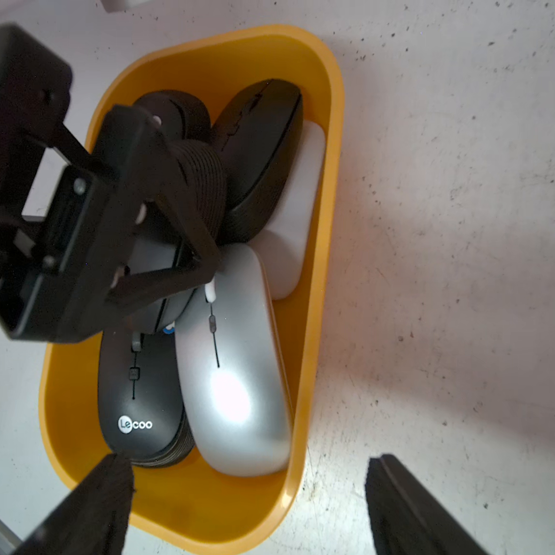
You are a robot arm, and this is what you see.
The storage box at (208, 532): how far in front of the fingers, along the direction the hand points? Close to 2.9 centimetres.
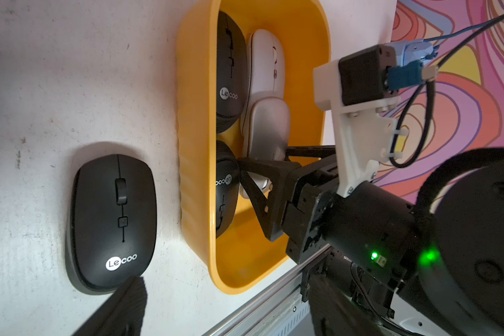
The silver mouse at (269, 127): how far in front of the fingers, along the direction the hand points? Close to 16.8 centimetres.
